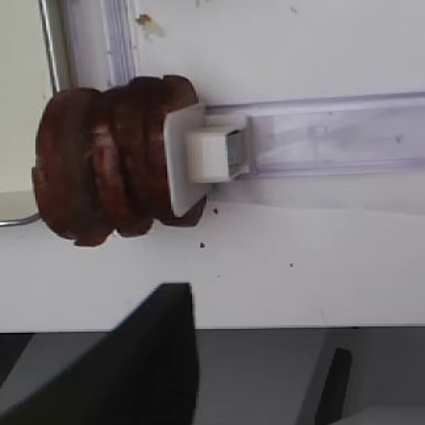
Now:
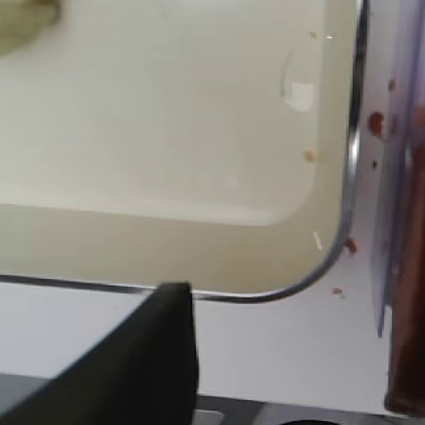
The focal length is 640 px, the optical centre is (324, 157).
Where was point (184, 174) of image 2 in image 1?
[1, 161]
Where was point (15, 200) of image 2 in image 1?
out of view
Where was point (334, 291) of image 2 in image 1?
hidden
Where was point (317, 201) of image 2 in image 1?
hidden
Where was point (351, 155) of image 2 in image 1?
hidden
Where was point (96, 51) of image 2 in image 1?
out of view
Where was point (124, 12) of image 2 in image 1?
out of view
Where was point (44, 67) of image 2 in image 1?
out of view
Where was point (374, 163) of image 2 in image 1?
hidden
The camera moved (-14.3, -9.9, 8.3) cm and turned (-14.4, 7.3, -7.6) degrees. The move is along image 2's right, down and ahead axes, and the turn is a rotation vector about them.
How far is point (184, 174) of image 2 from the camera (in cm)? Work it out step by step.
In image 1: (1, 161)
Lens distortion: small
With the camera's turn undone = (1, 161) rotated by (14.4, -7.3, 7.6) degrees = (-112, -64)
Disparity in x = -112 - 184 = -296 px
Pixels from centre = -112 - 324 = -436 px
Depth = (focal length * move right - pixels from centre * move ahead) / disparity = (640 * (-14.3) - (-436) * 8.3) / (-296) = (-9152 - (-3618.8)) / (-296) = -5533.2 / (-296) = 18.7 cm
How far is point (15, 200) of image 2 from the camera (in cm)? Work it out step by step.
In image 1: out of view, so can't triangulate
Depth by eye: about 19.7 cm
